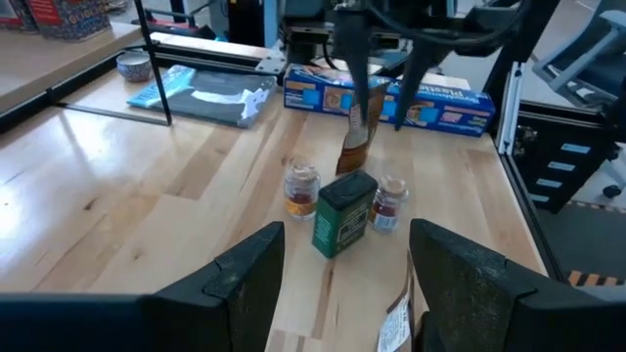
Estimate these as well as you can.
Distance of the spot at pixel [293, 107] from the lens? It's 55.9 cm away.
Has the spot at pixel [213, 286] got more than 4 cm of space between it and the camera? yep
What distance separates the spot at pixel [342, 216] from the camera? The spot at pixel [342, 216] sits about 29.6 cm away.
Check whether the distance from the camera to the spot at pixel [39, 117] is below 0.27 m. nope
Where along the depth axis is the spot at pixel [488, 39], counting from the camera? It's 24.1 cm away.
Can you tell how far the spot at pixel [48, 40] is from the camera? About 34.2 cm from the camera.
